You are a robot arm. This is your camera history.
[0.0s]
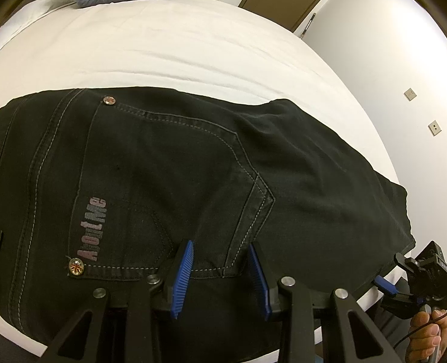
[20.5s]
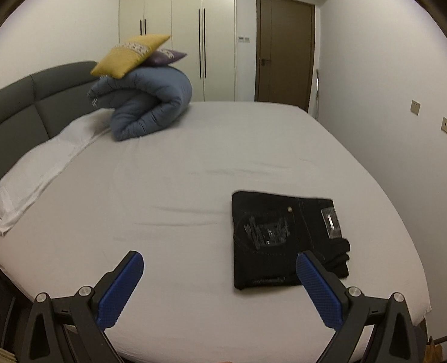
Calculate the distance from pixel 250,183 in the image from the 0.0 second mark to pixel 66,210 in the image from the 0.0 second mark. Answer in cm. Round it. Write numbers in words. Fifteen centimetres
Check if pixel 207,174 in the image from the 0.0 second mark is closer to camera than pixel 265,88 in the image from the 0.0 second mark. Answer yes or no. Yes
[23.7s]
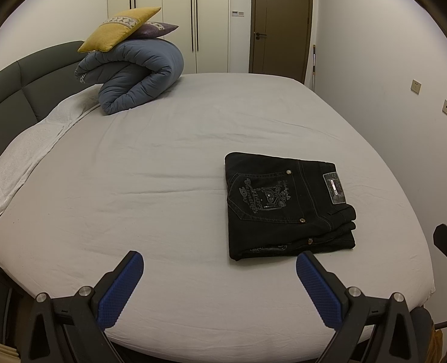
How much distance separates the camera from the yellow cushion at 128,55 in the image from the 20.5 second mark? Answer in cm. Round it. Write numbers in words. Sixty-nine centimetres
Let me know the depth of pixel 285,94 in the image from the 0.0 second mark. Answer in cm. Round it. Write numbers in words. Twenty-seven centimetres
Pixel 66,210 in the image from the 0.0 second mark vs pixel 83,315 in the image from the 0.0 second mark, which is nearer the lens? Pixel 83,315 in the image from the 0.0 second mark
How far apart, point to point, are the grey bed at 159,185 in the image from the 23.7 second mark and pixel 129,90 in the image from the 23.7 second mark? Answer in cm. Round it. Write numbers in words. Sixty-seven centimetres
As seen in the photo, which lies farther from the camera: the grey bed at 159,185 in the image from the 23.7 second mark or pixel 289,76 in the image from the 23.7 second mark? Pixel 289,76 in the image from the 23.7 second mark
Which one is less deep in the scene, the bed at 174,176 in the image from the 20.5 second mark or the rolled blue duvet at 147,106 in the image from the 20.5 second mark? The bed
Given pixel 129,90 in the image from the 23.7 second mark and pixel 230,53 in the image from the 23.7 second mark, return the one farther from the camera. Pixel 230,53 in the image from the 23.7 second mark
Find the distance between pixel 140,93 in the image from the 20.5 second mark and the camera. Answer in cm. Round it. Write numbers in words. Eighty-one centimetres
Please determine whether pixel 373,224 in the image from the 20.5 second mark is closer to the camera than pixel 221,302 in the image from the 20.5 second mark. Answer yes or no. No
